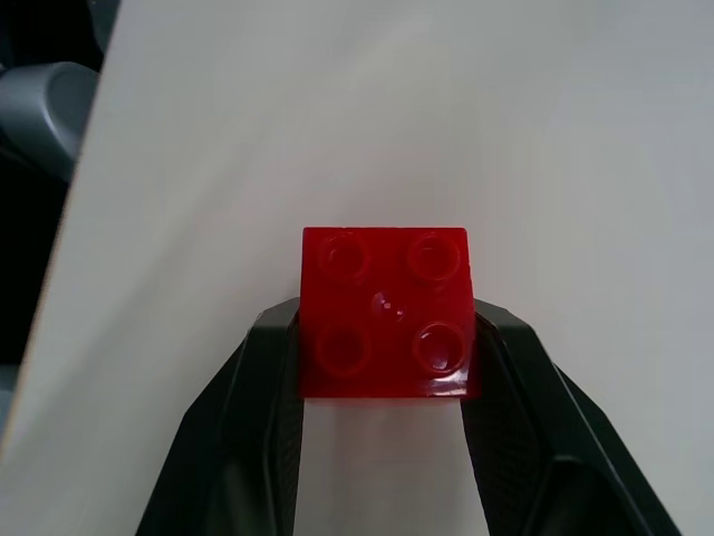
Which is nearer in depth, the spot at column 199, row 204 or the spot at column 441, row 237?
Answer: The spot at column 441, row 237.
Which is nearer in depth, the cube at column 386, row 310 or the spot at column 235, row 181?
Answer: The cube at column 386, row 310.
Which is nearer in depth, the spot at column 600, row 430 or the spot at column 151, row 317?
Answer: The spot at column 600, row 430.
Please report the distance between the lens and the spot at column 432, row 237.
Answer: Roughly 8.1 cm.
How far away from the viewer does the spot at column 515, row 371 sit?
Answer: Roughly 6.6 cm.
